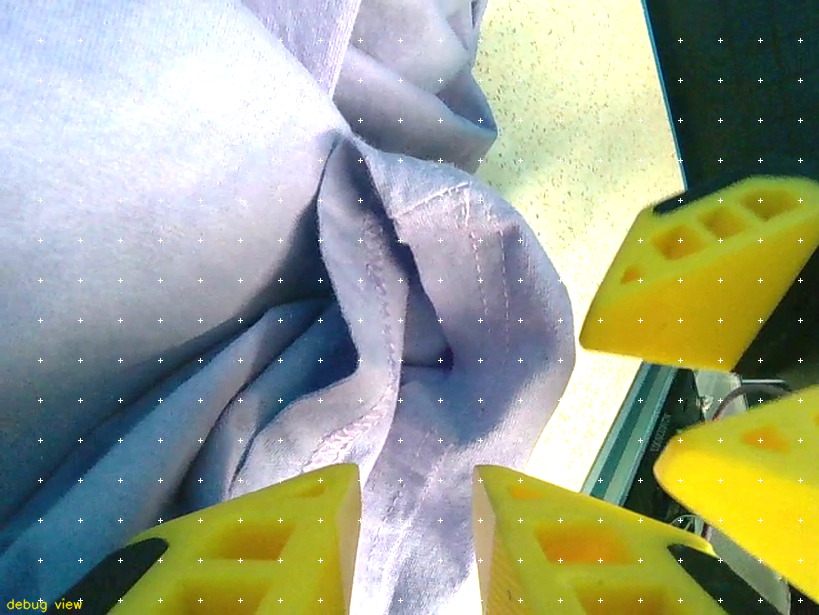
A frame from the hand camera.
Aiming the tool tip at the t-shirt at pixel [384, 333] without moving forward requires 0.3 inches to the left and 0.6 inches up.
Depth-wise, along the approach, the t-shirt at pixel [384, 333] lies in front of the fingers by 1.3 inches.
